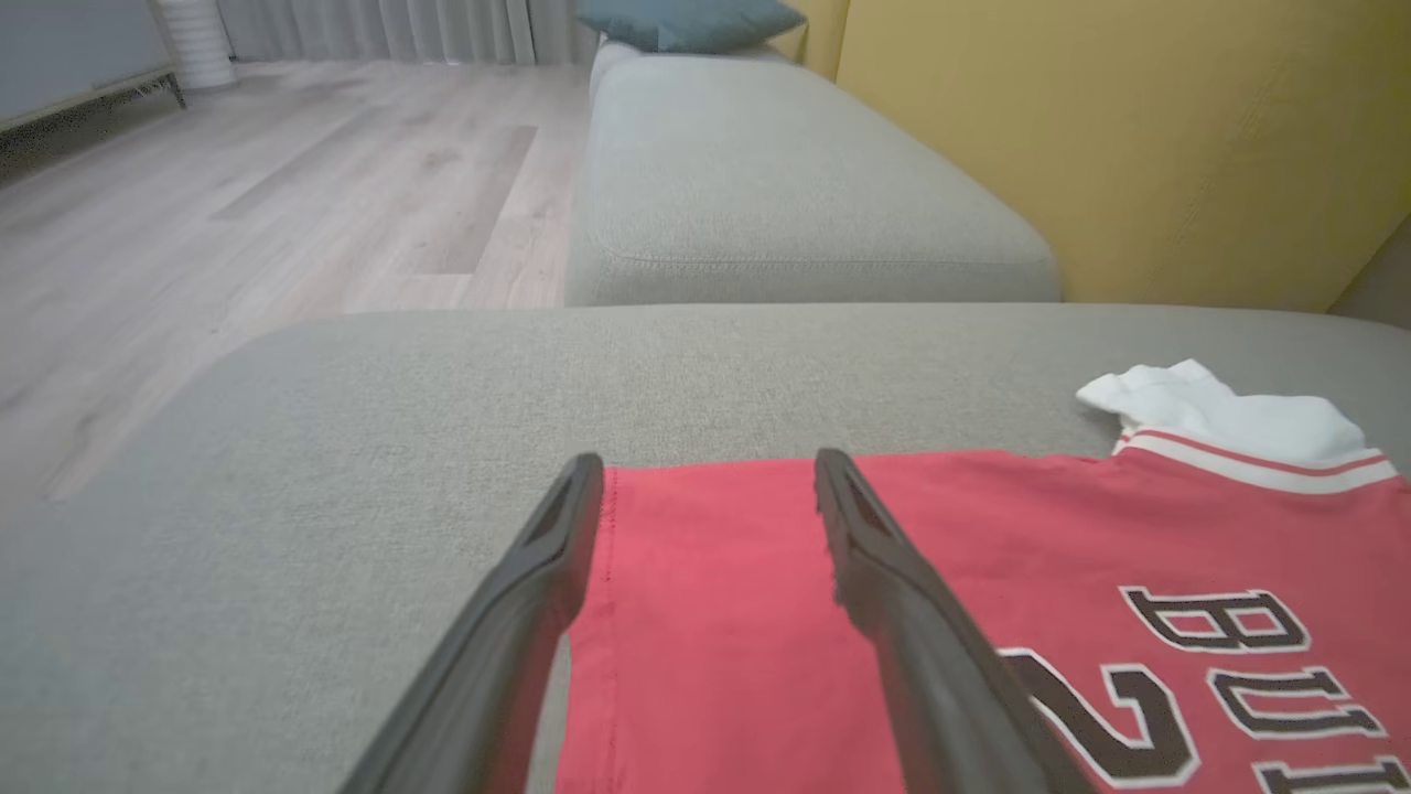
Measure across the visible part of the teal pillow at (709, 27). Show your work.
True size ≈ 57.4 cm
Edge pixels: (590, 27), (795, 27)
Size in the image = 795 - 590 = 205 px
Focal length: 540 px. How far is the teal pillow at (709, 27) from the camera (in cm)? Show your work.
Distance from the camera = focal length · true size / size in the image = 540 · 57.4 / 205 = 151.2 cm
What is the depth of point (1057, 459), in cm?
25.6
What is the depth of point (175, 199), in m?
1.396
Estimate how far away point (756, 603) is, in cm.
19.7
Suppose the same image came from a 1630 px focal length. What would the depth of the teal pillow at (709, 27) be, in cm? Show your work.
Distance from the camera = focal length · true size / size in the image = 1630 · 57.4 / 205 = 456.4 cm
